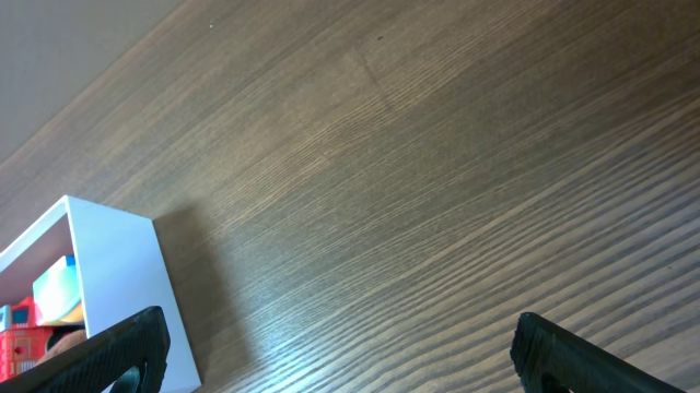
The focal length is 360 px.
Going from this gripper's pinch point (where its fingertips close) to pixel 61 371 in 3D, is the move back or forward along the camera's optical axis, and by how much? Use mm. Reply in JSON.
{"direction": "back", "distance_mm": 34}

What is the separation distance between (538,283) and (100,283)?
1.080 ft

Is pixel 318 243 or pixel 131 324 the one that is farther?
pixel 318 243

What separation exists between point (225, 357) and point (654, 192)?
33.9 cm

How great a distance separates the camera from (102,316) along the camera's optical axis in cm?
26.7

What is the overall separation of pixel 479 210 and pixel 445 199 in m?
0.026

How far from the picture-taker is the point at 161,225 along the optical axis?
38.6cm

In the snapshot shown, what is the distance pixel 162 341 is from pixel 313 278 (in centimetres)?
20.6

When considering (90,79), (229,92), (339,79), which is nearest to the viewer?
(339,79)

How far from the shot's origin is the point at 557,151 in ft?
0.824

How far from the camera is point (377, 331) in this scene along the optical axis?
260 mm

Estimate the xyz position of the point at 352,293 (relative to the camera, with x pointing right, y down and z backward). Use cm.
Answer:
(0.5, 7.6, -27.7)

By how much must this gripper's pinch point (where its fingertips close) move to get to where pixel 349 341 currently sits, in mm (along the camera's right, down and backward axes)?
(2, 75, -171)

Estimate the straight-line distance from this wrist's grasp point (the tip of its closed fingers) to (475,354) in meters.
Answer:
0.175

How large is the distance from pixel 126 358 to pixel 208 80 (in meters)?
0.421

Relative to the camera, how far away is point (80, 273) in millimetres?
277

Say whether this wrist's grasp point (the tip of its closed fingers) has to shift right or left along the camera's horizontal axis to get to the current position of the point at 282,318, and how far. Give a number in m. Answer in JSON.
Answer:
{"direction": "left", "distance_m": 0.053}

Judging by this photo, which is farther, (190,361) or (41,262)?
(41,262)

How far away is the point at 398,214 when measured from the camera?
283 millimetres

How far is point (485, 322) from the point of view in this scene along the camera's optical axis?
23.5 centimetres

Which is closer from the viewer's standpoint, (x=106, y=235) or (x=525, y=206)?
(x=525, y=206)

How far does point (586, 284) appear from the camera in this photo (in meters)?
0.220

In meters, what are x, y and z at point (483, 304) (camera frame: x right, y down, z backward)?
(0.093, 0.073, -0.238)

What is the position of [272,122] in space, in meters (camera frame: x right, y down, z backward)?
(-0.077, -0.076, -0.371)

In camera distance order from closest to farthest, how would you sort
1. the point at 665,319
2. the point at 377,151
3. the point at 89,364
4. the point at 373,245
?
the point at 89,364 < the point at 665,319 < the point at 373,245 < the point at 377,151

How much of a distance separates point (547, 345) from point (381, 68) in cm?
30.1

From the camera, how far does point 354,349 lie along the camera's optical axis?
0.860ft
